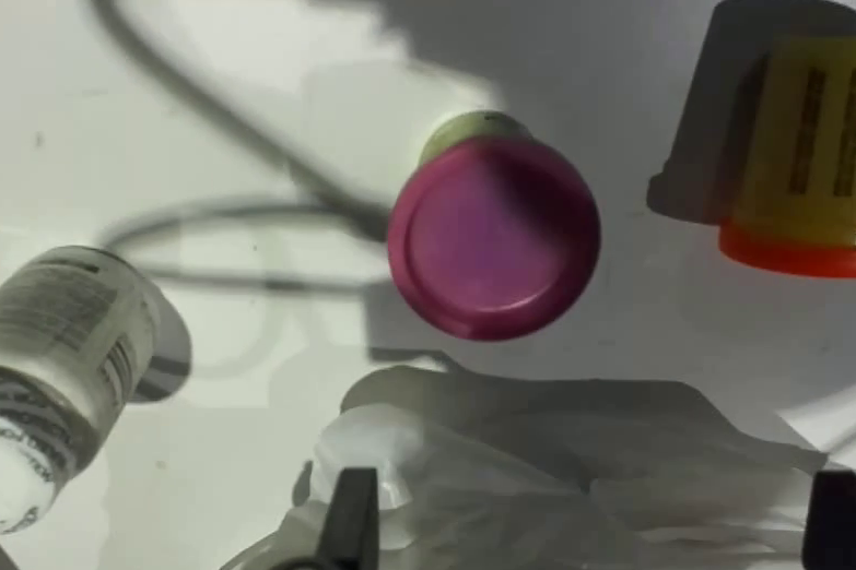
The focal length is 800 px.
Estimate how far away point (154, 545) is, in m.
0.31
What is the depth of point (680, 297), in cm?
25.9
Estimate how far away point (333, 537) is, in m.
0.13
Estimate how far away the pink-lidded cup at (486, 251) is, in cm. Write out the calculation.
Actual size ≈ 5.1 cm
Edges: (446, 331), (542, 144)
Apparent size = sqrt((542 - 446)^2 + (331 - 144)^2) = 210 px
Distance from the camera = focal length * actual size / apparent size = 800 * 5.1 / 210 = 19.4 cm
